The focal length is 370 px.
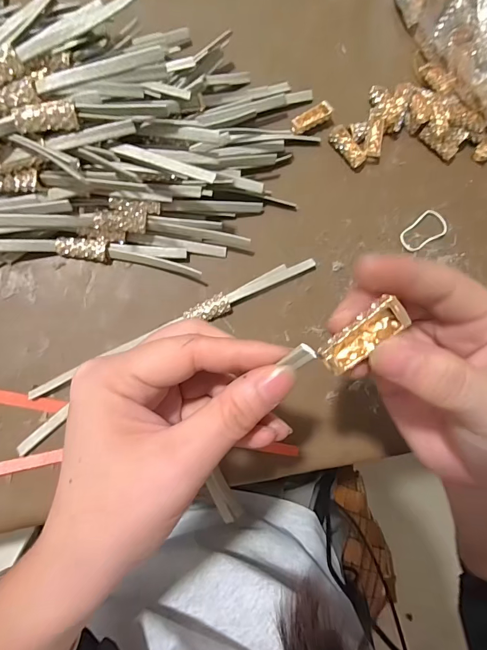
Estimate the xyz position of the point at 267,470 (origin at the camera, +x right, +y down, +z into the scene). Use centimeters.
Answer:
(1.8, 11.1, 28.1)

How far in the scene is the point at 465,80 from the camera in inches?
12.33

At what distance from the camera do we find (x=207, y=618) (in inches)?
11.38

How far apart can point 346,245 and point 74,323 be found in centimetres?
22.3

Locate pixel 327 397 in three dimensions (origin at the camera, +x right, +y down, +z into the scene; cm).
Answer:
(6.7, 5.7, 29.2)

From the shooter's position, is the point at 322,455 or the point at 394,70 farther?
the point at 394,70

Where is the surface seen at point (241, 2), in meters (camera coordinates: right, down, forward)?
(-0.002, -0.282, 0.322)

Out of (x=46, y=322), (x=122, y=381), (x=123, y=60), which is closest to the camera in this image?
(x=122, y=381)

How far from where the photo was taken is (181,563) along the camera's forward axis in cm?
32.3

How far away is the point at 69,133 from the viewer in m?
0.224

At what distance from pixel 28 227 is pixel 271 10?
0.285 m

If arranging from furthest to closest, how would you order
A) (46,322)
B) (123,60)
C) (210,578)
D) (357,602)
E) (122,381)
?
(357,602) → (210,578) → (46,322) → (123,60) → (122,381)

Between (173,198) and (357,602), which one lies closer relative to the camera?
(173,198)

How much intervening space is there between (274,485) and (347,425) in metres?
0.179

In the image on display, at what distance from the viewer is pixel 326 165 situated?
12.31 inches

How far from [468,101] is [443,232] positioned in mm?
116

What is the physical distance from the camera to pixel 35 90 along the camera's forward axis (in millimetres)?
212

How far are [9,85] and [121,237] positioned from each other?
0.105 meters

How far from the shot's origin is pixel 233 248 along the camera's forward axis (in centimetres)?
29.1

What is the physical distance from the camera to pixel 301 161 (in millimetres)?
308

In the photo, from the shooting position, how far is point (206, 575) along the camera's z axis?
1.018 ft

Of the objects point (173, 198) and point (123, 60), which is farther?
point (173, 198)

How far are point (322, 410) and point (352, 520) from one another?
0.372 meters
